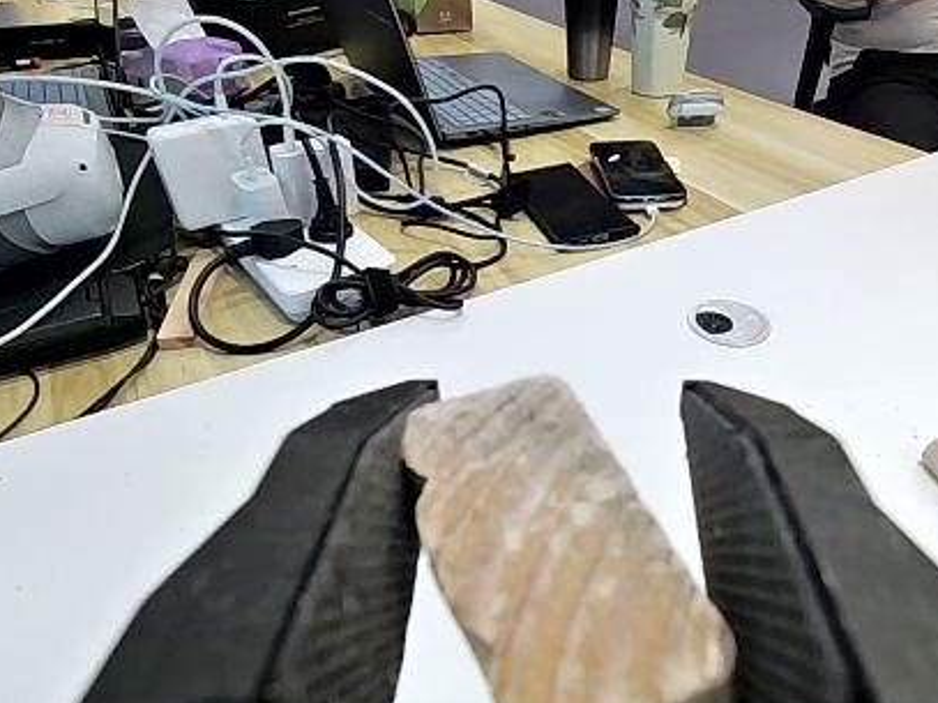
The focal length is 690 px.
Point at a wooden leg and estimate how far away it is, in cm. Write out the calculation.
Location: (600, 644)
Edge pixels: (496, 701), (705, 597)
Size in the image = √((705 - 496)² + (701 - 597)²) = 233 px
Real size ≈ 2.3 cm
Depth = focal length × real size / size in the image = 690 × 2.3 / 233 = 6.8 cm
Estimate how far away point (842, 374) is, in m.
0.468
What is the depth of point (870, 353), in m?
0.486
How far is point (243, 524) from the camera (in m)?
0.065
